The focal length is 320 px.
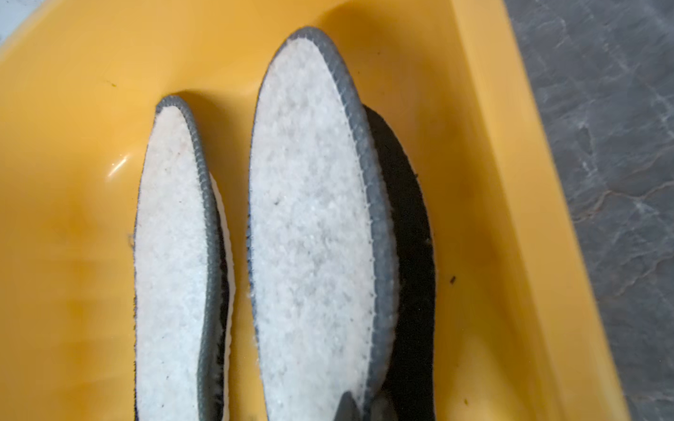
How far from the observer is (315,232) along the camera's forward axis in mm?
103

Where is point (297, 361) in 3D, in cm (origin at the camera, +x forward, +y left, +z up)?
(10.5, 1.2, -4.7)

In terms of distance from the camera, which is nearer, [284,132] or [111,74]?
[284,132]

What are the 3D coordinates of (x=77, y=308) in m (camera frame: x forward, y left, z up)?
(0.191, 0.146, -0.053)

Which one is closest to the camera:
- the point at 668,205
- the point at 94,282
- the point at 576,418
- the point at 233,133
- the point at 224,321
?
the point at 576,418

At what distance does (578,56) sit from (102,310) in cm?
26.0

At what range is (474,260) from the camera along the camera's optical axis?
11.1cm

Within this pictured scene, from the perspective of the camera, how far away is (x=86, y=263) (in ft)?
0.651

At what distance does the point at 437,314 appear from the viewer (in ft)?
0.377

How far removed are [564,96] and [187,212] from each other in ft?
0.514

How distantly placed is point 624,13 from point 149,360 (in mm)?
234

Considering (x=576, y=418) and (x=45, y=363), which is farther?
(x=45, y=363)

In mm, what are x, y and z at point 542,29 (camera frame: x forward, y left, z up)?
(115, -75, 61)

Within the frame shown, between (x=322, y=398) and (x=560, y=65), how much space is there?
5.16 inches

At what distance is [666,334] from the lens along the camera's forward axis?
0.086 meters

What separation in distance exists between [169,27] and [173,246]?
87 mm

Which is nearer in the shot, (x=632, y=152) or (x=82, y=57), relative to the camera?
(x=632, y=152)

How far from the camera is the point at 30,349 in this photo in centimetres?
17.3

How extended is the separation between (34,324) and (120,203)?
0.236ft

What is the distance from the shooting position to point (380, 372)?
8.0cm

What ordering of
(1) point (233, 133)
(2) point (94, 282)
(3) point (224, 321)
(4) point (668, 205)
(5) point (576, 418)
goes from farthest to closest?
(2) point (94, 282) → (1) point (233, 133) → (3) point (224, 321) → (4) point (668, 205) → (5) point (576, 418)

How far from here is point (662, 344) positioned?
0.284 feet

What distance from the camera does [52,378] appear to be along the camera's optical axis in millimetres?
175
